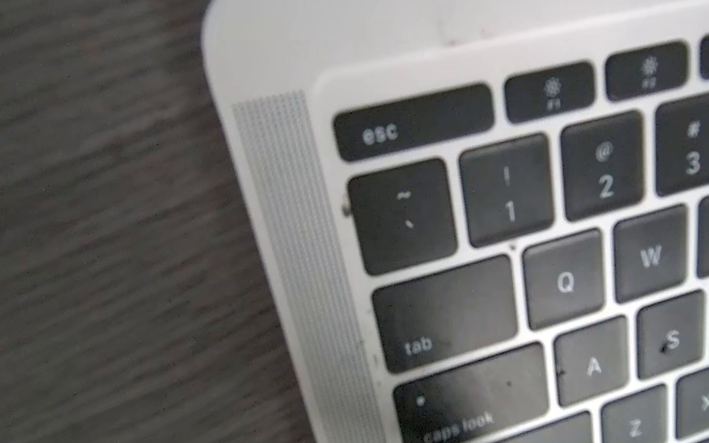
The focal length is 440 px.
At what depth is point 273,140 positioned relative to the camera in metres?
0.069

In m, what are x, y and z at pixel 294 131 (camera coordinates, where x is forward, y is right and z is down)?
(0.069, -0.008, -0.012)

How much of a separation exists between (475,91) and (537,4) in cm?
1.5

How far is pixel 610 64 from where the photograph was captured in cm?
7.1

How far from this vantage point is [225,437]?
8.1 cm

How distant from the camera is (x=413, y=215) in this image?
0.072m

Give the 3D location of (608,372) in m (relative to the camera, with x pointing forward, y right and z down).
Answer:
(0.081, 0.052, 0.029)

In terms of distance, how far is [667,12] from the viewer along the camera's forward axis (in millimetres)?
70

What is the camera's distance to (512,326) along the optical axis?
3.04 inches

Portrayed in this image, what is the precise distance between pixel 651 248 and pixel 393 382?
54 mm

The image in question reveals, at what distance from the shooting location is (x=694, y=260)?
8.0cm

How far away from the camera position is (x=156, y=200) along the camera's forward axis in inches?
2.87

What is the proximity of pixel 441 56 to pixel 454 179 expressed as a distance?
1.7cm

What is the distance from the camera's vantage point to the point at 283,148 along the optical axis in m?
0.069

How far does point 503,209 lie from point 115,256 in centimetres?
6.3

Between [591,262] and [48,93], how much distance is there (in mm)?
89

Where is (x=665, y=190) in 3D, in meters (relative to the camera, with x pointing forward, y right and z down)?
(0.076, 0.058, -0.005)
